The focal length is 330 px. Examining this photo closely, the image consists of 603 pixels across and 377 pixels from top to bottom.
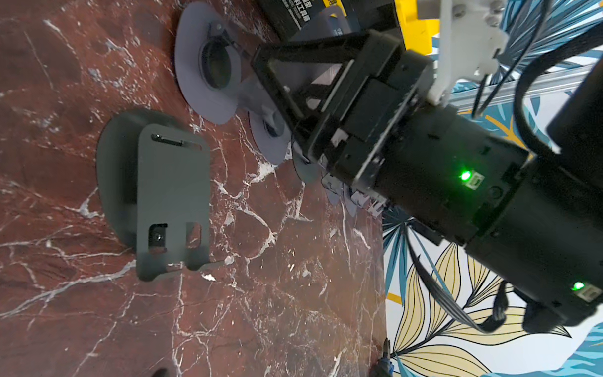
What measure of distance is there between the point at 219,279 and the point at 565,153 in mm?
219

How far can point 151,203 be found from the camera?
18.2cm

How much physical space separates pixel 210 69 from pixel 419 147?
0.17 m

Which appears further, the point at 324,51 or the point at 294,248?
the point at 294,248

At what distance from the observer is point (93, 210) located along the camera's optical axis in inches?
6.60

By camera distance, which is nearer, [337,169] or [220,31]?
[337,169]

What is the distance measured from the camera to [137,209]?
0.570 feet

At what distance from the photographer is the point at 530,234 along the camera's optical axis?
0.509 ft

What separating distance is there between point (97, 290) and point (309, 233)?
28.7 centimetres

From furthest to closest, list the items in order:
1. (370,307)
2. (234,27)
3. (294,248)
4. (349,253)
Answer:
(370,307), (349,253), (294,248), (234,27)

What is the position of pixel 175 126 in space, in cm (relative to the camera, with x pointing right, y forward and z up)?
(-9.0, 22.8, 4.1)

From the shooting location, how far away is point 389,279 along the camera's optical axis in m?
0.85

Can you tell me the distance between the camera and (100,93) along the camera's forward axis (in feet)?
0.58

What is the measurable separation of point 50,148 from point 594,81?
0.23 meters

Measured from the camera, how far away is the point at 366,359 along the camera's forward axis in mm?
621

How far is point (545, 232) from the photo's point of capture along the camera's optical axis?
153 mm

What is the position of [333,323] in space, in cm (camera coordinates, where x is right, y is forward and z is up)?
(4.2, 47.9, -17.8)

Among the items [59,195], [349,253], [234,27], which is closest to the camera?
[59,195]

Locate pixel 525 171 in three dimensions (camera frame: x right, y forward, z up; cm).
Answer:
(10.0, 16.2, 0.7)

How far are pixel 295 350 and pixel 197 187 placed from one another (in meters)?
0.23

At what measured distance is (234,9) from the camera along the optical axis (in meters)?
0.31

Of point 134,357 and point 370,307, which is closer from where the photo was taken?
point 134,357

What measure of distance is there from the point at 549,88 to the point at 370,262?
0.55 m
